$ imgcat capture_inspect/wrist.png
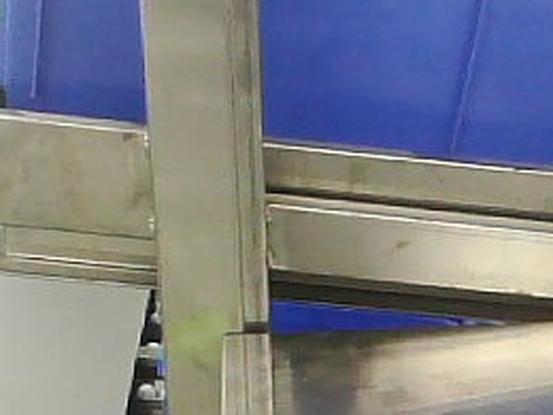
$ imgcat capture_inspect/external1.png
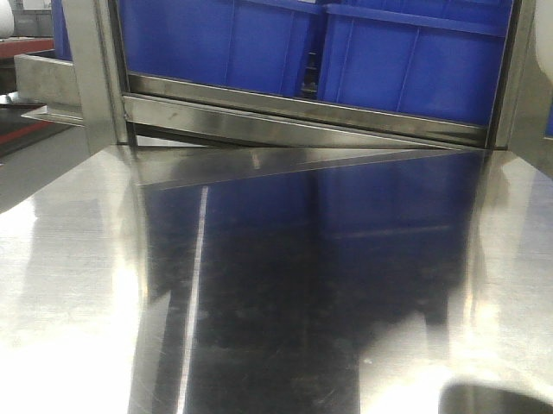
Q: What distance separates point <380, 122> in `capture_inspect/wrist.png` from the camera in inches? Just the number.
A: 28.8
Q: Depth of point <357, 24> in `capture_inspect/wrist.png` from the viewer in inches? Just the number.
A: 27.8
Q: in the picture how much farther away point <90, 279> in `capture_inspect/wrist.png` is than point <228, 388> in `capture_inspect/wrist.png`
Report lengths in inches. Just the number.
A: 4.8
